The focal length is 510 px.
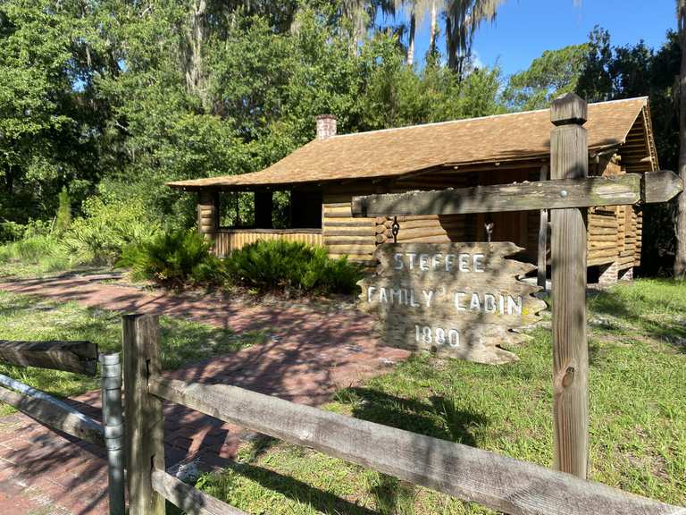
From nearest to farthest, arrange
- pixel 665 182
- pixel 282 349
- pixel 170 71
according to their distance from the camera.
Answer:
pixel 665 182, pixel 282 349, pixel 170 71

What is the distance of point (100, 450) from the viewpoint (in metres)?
3.73

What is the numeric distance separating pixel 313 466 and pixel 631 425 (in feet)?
8.26

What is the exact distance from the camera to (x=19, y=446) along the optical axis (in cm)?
373

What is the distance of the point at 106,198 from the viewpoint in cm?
2652

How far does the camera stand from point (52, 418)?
2988mm

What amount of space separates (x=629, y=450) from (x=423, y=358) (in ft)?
8.81

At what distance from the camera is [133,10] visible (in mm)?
28156

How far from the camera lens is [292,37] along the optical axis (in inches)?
969

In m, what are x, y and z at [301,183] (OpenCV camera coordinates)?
(-1.10, -1.95, 13.55)

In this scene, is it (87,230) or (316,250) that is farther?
(87,230)

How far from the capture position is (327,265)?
1043 cm

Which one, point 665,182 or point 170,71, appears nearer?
point 665,182

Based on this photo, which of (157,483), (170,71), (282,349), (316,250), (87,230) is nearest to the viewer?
(157,483)

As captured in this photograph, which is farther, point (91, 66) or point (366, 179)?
point (91, 66)

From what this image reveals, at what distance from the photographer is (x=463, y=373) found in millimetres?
5398

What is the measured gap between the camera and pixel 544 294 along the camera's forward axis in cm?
984

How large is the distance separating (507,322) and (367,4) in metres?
30.1

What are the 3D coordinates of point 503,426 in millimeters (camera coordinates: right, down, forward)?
(1249, 1312, 3984)

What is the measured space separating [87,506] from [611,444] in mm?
3447

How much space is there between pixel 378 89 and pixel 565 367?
2322 centimetres

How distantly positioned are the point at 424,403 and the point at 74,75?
29.6 meters

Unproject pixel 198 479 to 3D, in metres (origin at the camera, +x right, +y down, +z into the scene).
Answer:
(-0.91, 1.40, 3.22)
